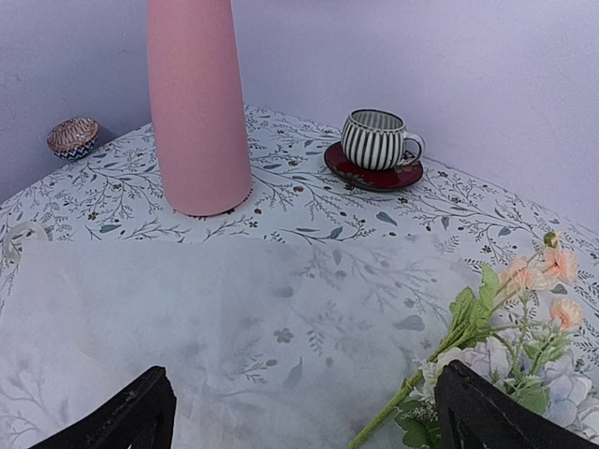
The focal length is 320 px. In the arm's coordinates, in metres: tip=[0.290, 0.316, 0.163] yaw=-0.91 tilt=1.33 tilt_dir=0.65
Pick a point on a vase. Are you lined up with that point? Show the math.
Vase: at (197, 98)
Going straight down, the gripper lands: below the picture
Error right in the picture ≈ -0.104 m
Error up in the picture ≈ 0.275 m
Picture right, in the arm's axes = (cos(yaw), sin(yaw)) = (cos(-0.91), sin(-0.91)) = (0.614, -0.790)
Picture up, in the arm's axes = (-sin(yaw), cos(yaw)) = (0.790, 0.614)
Move = error right × picture right + error up × picture up = -0.104 × (0.614, -0.790) + 0.275 × (0.790, 0.614) = (0.153, 0.251) m
New position = tip + move = (0.290, 0.316) + (0.153, 0.251) = (0.443, 0.567) m
Length of the move = √(0.153² + 0.251²) = 0.294 m
Lined up (within 0.02 m)? 0.294 ≥ 0.02, so no
